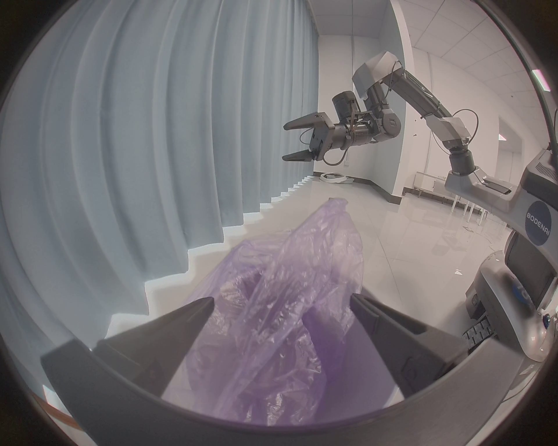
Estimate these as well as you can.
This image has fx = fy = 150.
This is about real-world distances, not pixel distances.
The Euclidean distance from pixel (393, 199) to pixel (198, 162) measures 70.9 in.
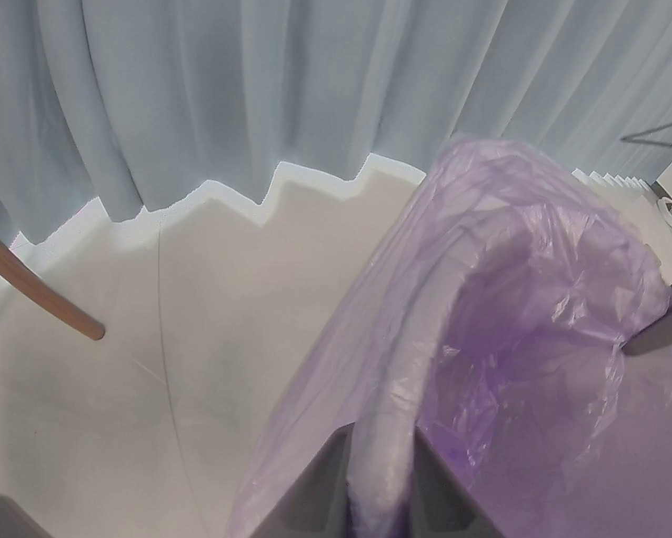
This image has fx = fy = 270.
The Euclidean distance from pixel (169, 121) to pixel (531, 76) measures 27.5 in.
